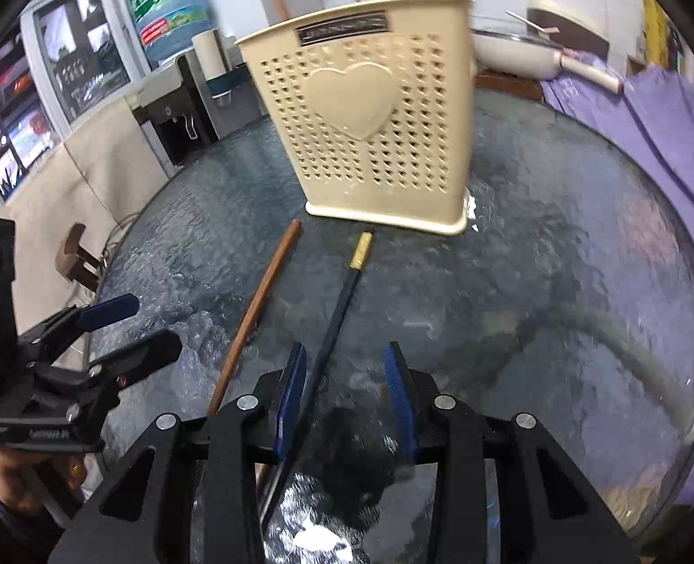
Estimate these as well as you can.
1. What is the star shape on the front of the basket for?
The shape on the front of the basket is a heart, not a star, and it looks decorative.
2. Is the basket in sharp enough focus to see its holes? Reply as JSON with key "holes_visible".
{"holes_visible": true}
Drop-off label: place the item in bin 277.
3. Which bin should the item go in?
The item should go in bin 277.
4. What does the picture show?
A black gripper reaches over a round glass table holding a brown stick, a black stick with a gold end, and a cream perforated basket, with a pan and other household items behind.
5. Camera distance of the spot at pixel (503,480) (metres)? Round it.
0.06 m.
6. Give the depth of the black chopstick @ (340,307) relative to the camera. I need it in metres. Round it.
0.17 m.
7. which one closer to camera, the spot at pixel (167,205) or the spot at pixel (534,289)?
The spot at pixel (534,289).
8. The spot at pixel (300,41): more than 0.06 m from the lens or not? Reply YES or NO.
YES.
